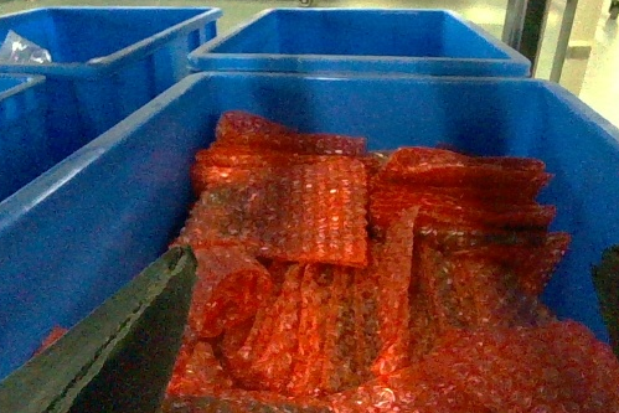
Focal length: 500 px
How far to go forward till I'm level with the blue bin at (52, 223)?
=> 117 millimeters.
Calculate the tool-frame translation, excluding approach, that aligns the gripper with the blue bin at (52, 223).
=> 160 millimeters left; 88 millimeters down.
